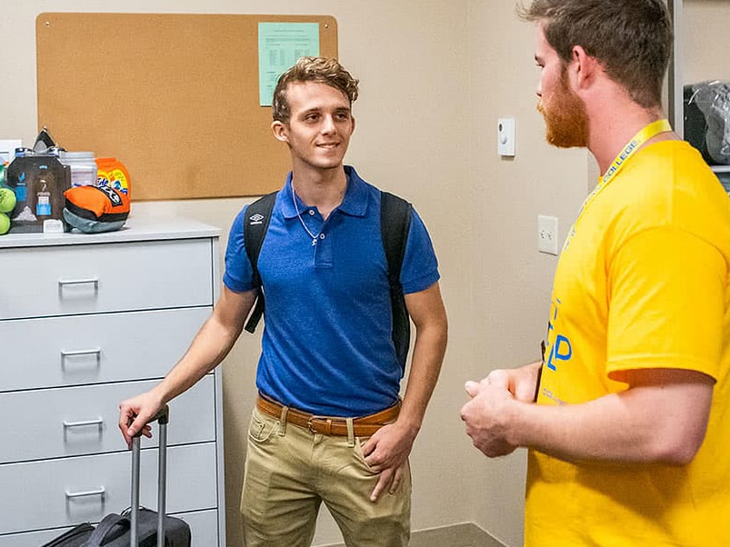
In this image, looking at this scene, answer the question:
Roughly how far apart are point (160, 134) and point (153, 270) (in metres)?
0.63

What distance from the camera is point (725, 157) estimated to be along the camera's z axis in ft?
11.3

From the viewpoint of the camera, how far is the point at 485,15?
351 cm

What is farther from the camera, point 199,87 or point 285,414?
point 199,87

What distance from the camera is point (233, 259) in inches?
95.6

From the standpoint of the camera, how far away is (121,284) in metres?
2.77

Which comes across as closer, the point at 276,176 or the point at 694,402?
the point at 694,402

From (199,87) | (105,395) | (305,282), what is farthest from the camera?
(199,87)

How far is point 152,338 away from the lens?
2.82 m

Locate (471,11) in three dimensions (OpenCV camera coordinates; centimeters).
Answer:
(36, -88, 360)

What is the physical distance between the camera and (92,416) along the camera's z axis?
2.77m

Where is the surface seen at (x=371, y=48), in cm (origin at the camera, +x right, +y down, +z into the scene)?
(2, -73, 349)

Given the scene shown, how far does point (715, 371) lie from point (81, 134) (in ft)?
7.46

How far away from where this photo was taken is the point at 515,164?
3.39 meters

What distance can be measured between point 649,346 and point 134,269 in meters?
1.73

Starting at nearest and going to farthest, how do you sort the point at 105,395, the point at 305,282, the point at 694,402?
the point at 694,402
the point at 305,282
the point at 105,395

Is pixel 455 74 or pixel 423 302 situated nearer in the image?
pixel 423 302

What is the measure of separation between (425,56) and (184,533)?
179 centimetres

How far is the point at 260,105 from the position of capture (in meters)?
3.37

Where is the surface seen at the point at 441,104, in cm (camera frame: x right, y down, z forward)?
(26, -57, 362)

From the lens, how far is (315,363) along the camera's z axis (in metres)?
2.33

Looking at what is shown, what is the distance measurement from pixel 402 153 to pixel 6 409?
1.52 meters

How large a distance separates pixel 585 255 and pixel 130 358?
1638 mm
